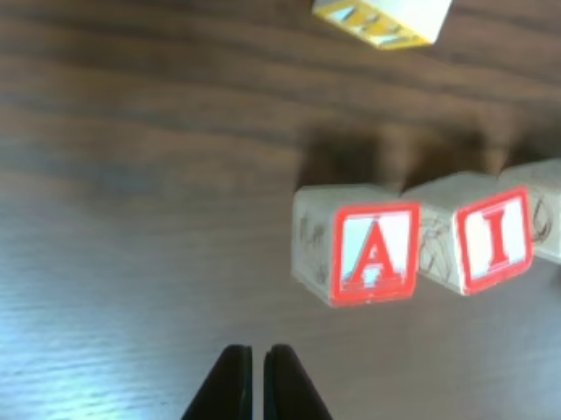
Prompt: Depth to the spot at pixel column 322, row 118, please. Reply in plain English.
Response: The spot at pixel column 322, row 118 sits 0.177 m from the camera.

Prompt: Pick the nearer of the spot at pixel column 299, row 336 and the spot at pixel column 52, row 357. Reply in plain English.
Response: In the comparison between the spot at pixel column 299, row 336 and the spot at pixel column 52, row 357, the closer to the camera is the spot at pixel column 52, row 357.

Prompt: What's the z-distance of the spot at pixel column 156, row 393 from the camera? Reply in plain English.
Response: Relative to the camera, the spot at pixel column 156, row 393 sits at a depth of 0.176 m.

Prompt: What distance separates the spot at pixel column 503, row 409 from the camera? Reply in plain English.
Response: Relative to the camera, the spot at pixel column 503, row 409 sits at a depth of 0.239 m.

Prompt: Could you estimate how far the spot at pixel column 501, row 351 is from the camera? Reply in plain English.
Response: Relative to the camera, the spot at pixel column 501, row 351 sits at a depth of 0.231 m.

